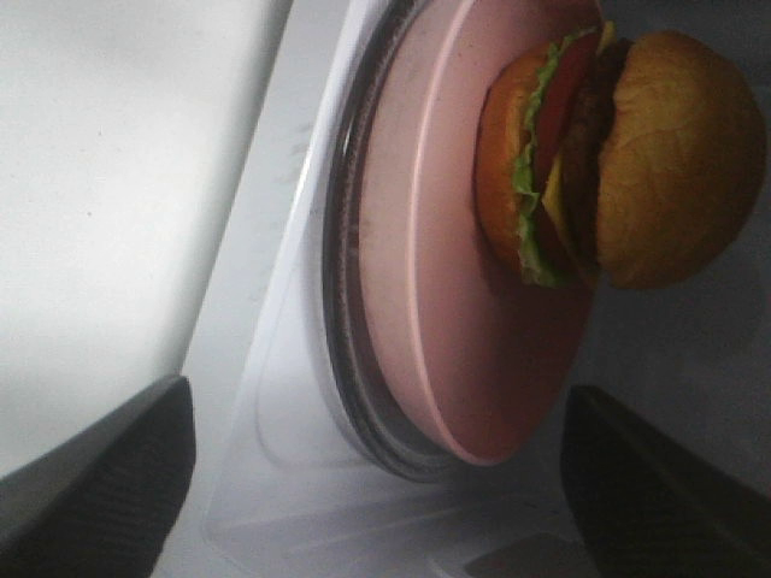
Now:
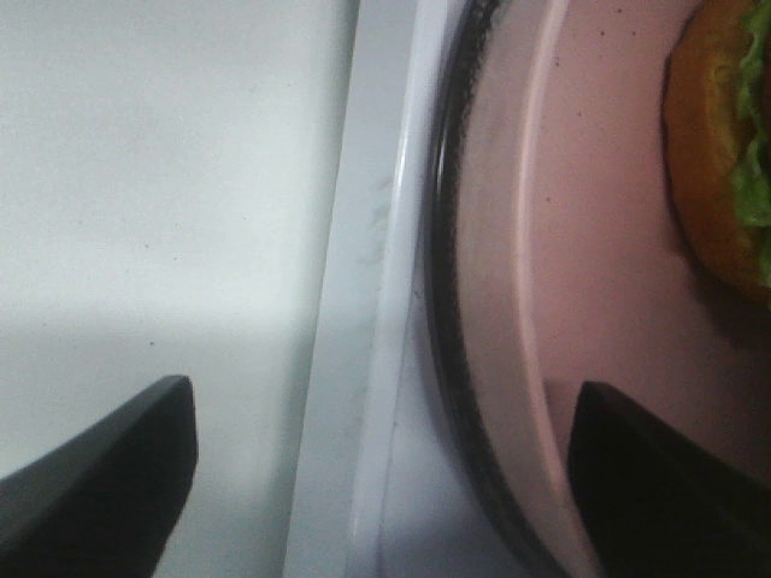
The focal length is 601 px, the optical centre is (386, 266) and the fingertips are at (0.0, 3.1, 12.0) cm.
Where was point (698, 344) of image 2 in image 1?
[472, 281]
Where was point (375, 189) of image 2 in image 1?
[297, 131]
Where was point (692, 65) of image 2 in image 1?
[502, 93]
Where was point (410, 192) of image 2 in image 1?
[323, 137]
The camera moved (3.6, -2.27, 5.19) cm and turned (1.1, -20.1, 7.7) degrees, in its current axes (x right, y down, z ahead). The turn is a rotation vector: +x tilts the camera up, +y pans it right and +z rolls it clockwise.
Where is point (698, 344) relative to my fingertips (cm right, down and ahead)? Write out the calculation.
Same point in image 1: (472, 281)
Lens distortion: small
Corrected for the turn = (472, 281) rotated by (-1.1, 20.1, -7.7) degrees = (711, 267)
Shift in y = 267 - 344 = -77 px
Pixels from centre = 267 - 266 = 1 px
Depth = (focal length * move down - pixels from centre * move ahead) / shift = (601 * (-2.27) - 1 * 5.19) / (-77) = (-1364.27 - 5.19) / (-77) = -1369.46 / (-77) = 17.8 cm
Right of the camera = (x - centre x) * depth / focal length = (698 - 386) * 17.8 / 601 = 9.2 cm
Down from the camera = (y - centre y) * depth / focal length = (344 - 266) * 17.8 / 601 = 2.3 cm
Offset = (right, down, depth) - fingertips = (9.2, 2.3, 17.8) - (0.0, 3.1, 12.0) = (9.2, -0.8, 5.8) cm
If I closed now, would that point be between the fingertips? no
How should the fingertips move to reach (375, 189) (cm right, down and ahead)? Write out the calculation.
Same point in image 1: (297, 131)
Lens distortion: small
Corrected for the turn = (297, 131) rotated by (-1.1, 20.1, -7.7) degrees = (493, 141)
Shift in x = 493 - 375 = 118 px
Pixels from centre = 493 - 386 = 107 px
Depth = (focal length * move right - pixels from centre * move ahead) / shift = (601 * 3.6 - 107 * 5.19) / 118 = (2163.6 - 555.33) / 118 = 1608.27 / 118 = 13.6 cm
Right of the camera = (x - centre x) * depth / focal length = (375 - 386) * 13.6 / 601 = -0.2 cm
Down from the camera = (y - centre y) * depth / focal length = (189 - 266) * 13.6 / 601 = -1.7 cm
Offset = (right, down, depth) - fingertips = (-0.2, -1.7, 13.6) - (0.0, 3.1, 12.0) = (-0.2, -4.8, 1.6) cm
If I closed now, would that point be between the fingertips? no
